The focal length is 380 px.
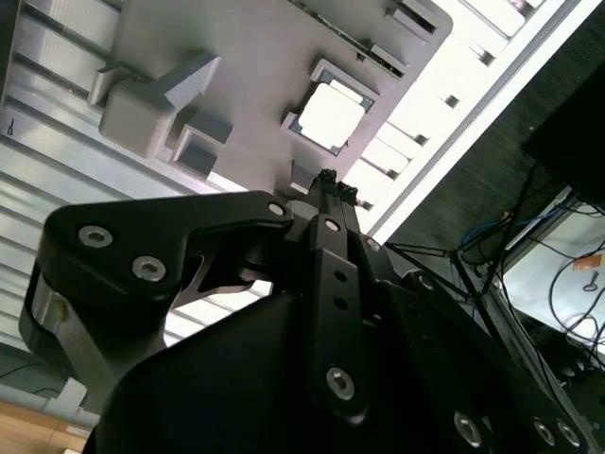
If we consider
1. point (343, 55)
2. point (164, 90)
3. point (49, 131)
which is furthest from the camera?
point (49, 131)

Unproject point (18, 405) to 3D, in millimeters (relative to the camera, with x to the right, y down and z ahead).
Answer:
(-616, 393, 809)

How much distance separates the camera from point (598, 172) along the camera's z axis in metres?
0.929

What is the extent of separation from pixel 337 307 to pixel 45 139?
36.4 centimetres

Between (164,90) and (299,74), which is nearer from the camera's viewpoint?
(164,90)

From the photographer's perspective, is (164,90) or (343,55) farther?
(343,55)

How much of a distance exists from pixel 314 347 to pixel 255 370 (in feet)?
0.037

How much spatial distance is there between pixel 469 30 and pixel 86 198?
14.68 inches

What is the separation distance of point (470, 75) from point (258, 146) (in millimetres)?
184

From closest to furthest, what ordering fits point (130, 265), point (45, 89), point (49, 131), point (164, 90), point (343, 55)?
point (130, 265), point (164, 90), point (343, 55), point (45, 89), point (49, 131)

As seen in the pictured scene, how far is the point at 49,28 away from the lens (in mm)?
289

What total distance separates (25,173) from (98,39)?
0.513 feet

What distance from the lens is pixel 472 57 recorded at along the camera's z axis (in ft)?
0.964

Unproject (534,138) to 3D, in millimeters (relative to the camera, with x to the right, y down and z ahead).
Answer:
(731, -271, 1162)

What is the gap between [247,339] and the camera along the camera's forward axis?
0.237 ft

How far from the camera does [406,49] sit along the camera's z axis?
11.19 inches

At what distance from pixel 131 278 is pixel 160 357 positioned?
1.6 centimetres

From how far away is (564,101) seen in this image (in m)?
1.109

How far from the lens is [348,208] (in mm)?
158

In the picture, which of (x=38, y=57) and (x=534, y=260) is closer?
(x=38, y=57)

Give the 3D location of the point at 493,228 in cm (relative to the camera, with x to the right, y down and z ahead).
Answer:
(65.4, 1.1, 126.5)

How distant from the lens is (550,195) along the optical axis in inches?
49.71

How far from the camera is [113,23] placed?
0.936ft
